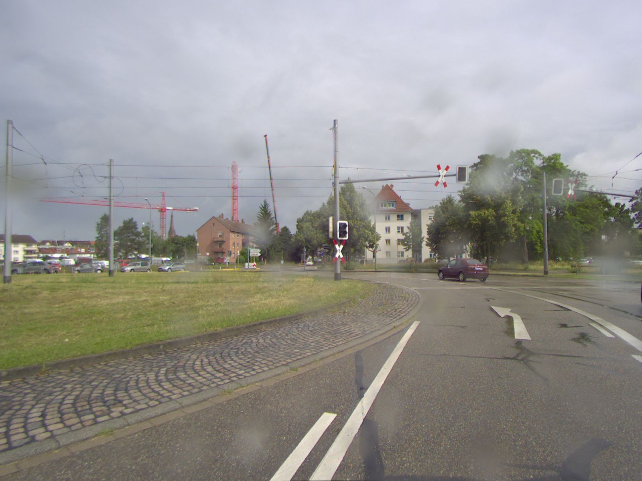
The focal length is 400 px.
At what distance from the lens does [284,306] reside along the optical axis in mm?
9052

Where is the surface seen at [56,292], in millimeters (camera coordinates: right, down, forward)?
(-8067, 1531, 12337)

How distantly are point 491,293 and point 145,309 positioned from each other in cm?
1156

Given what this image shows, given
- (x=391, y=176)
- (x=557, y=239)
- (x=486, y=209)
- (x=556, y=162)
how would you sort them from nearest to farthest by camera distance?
(x=391, y=176), (x=486, y=209), (x=556, y=162), (x=557, y=239)

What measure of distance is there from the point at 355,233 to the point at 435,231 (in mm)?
11294

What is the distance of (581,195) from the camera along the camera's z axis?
52.2 m

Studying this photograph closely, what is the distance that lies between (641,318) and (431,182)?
14.8 meters

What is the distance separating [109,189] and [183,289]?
2168 centimetres

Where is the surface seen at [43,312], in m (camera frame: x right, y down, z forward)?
(-5.78, 1.46, 8.43)

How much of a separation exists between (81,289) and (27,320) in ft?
20.5

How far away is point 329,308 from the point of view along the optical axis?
31.7 feet

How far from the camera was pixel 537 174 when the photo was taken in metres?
41.4

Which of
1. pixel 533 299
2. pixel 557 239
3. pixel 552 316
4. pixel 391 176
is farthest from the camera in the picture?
pixel 557 239

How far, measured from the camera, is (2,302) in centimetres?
965

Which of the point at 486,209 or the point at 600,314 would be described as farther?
the point at 486,209

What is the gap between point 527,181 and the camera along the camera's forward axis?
42.3 meters

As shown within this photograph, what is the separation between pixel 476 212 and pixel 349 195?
19.5 m

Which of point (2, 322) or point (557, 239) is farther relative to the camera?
point (557, 239)

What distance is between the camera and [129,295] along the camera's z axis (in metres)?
11.6

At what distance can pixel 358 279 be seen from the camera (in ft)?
61.1

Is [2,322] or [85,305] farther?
[85,305]

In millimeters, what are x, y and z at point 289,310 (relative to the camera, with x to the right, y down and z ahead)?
(-680, 1454, 8524)

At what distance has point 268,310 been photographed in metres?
8.31
